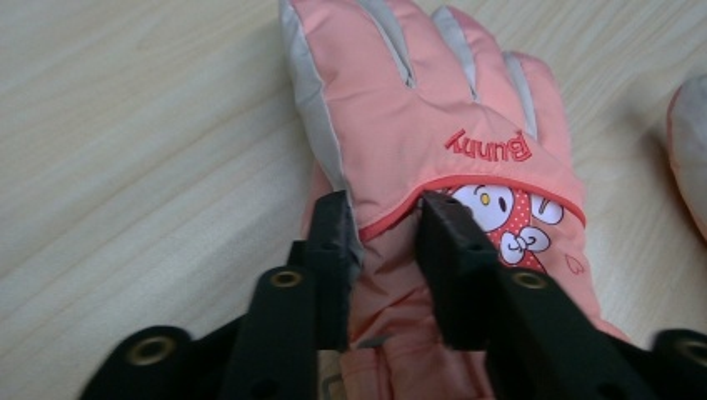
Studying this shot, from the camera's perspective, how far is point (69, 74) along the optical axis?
0.473 ft

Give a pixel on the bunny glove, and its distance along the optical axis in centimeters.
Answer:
[434,140], 10.2 centimeters

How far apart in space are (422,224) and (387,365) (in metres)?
0.036

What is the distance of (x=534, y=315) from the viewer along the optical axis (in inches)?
2.34

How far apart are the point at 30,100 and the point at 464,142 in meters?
0.162

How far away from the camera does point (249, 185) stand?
13.9 cm

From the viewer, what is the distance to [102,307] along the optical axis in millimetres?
119

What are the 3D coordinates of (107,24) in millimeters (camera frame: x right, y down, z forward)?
(-105, -75, 154)

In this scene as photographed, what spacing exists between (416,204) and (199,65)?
11.4cm

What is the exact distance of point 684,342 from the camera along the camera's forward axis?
0.190 feet

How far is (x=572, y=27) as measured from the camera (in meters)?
0.186

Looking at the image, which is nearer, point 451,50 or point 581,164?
point 451,50

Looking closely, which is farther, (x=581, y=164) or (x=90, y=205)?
(x=581, y=164)

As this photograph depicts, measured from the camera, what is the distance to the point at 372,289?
0.095m

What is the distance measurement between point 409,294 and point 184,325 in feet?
0.255

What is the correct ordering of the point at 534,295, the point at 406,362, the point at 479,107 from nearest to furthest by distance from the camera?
the point at 534,295 < the point at 406,362 < the point at 479,107

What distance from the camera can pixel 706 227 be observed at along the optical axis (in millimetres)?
147

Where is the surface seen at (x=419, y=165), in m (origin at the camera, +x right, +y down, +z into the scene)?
(0.018, -0.009, 0.099)
